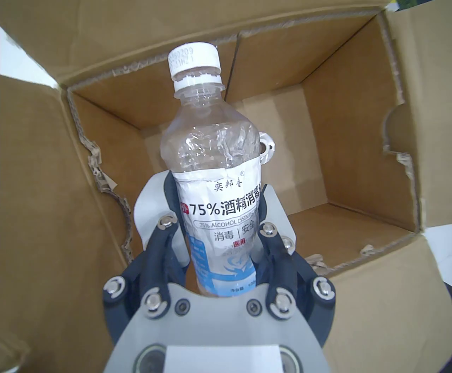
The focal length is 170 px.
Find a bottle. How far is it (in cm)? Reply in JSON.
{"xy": [209, 147], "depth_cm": 9.2}
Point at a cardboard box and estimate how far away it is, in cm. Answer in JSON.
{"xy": [350, 91], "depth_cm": 19.9}
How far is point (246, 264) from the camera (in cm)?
12.0
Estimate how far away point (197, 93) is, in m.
0.099
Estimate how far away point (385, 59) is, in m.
0.147
